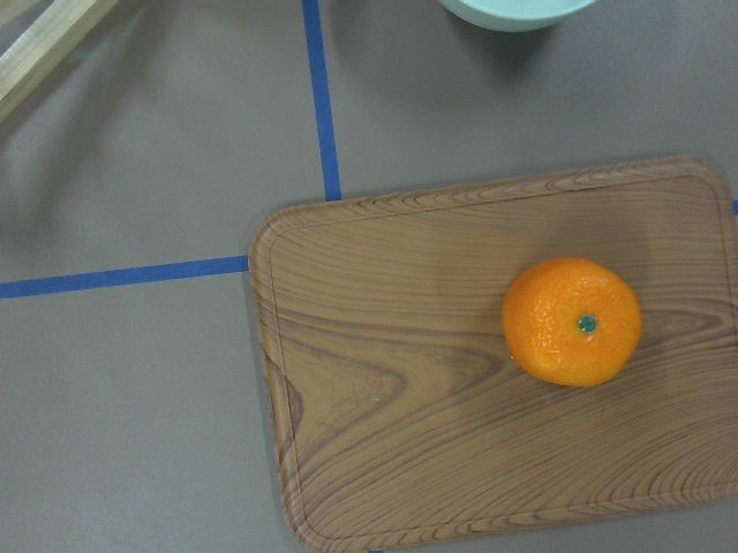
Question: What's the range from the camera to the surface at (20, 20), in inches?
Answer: 13.1 inches.

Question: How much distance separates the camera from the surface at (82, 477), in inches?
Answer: 13.2 inches.

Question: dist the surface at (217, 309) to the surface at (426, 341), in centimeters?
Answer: 13.2 centimeters.

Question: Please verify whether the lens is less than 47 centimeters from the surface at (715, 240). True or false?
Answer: True.

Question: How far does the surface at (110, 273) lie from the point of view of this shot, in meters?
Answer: 0.336 meters.

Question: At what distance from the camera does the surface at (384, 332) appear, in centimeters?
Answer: 32.6 centimeters.

